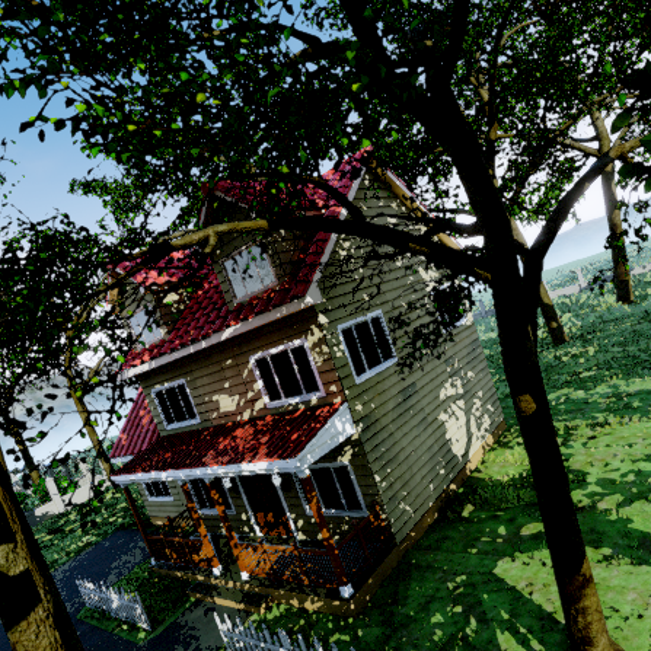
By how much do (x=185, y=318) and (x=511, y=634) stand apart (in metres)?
11.0

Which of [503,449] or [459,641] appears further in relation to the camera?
[503,449]

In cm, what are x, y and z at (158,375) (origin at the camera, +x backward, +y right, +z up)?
(-1428, -526, -161)

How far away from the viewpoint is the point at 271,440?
32.5 ft

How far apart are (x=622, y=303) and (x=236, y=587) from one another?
30.8 metres

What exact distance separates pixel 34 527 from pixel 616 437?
28299mm

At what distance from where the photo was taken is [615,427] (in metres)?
13.5

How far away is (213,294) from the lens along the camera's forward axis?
13.4 metres

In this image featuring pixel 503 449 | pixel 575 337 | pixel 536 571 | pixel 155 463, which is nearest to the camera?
pixel 536 571

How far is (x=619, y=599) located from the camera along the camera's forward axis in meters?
7.08

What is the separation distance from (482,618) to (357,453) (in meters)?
3.94

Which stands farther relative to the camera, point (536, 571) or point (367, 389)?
point (367, 389)

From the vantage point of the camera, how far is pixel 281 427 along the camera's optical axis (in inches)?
408

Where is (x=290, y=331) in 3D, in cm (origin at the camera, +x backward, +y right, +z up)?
(-1064, -82, -19)

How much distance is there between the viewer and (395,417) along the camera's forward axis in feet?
37.2

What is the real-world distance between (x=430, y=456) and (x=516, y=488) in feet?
7.52

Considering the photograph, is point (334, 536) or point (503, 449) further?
point (503, 449)

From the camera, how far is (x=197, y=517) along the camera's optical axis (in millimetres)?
11493

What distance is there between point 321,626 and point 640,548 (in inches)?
239

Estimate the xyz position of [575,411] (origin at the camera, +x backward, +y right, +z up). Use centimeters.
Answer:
(-1581, 841, -299)

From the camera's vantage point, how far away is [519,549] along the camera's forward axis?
9.11 m

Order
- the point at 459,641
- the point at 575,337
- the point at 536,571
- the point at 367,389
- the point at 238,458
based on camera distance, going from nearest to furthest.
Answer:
the point at 459,641
the point at 536,571
the point at 238,458
the point at 367,389
the point at 575,337

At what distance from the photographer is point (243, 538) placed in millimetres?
13276
